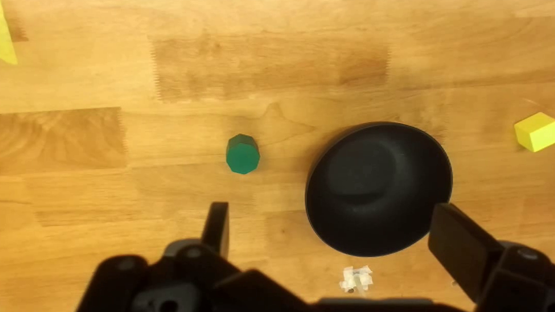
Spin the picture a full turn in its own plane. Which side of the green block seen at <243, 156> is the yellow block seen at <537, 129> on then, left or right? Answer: right
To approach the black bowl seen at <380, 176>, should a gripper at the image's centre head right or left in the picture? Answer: right
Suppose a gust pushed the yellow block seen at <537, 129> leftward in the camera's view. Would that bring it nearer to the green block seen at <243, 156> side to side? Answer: yes
